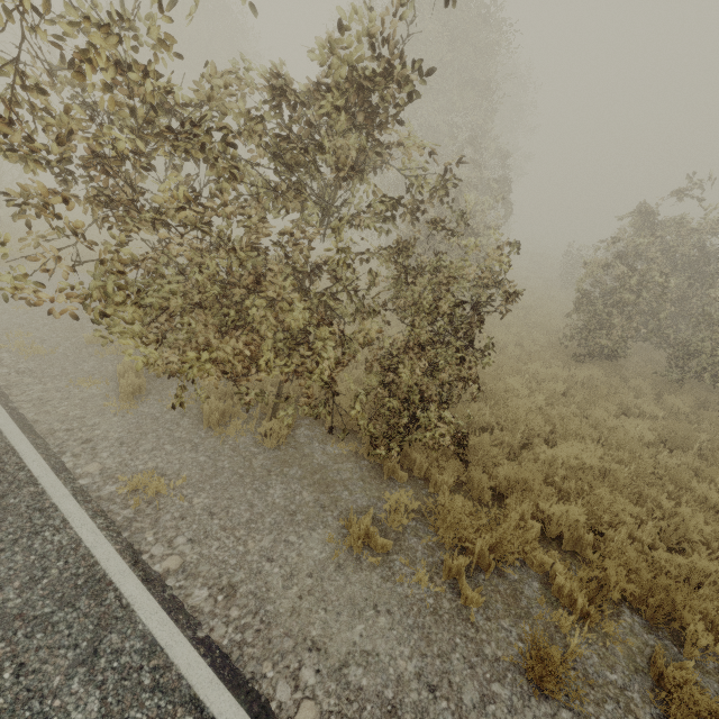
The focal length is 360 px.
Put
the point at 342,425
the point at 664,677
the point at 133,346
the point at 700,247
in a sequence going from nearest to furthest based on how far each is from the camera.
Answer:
1. the point at 664,677
2. the point at 342,425
3. the point at 133,346
4. the point at 700,247

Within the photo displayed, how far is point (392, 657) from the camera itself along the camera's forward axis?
3.44m

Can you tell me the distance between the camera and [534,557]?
454 centimetres

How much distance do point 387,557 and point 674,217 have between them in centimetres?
1316

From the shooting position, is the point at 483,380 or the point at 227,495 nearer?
the point at 227,495

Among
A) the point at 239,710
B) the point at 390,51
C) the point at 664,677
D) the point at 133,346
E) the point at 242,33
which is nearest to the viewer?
the point at 239,710

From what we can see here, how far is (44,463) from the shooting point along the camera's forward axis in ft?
15.2

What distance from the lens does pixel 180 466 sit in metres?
5.14

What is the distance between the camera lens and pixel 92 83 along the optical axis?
2373mm

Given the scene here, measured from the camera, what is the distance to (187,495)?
471 cm

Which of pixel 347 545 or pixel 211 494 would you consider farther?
pixel 211 494

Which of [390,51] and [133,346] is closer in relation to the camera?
[390,51]

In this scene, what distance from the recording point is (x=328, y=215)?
4.63 meters

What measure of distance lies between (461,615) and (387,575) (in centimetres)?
87

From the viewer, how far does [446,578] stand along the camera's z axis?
421 cm

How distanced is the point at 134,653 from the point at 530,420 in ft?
22.1

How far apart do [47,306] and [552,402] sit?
1302 cm

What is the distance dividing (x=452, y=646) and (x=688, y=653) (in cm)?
260

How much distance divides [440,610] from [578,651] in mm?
1442

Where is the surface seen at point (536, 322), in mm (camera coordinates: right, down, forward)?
(7237, -1493, 14703)

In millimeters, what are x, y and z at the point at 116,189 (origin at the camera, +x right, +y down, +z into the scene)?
(-2517, -1762, 3721)

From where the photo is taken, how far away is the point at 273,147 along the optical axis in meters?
3.63

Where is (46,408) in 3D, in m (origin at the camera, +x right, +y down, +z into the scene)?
(-4.99, 0.78, 5.73)
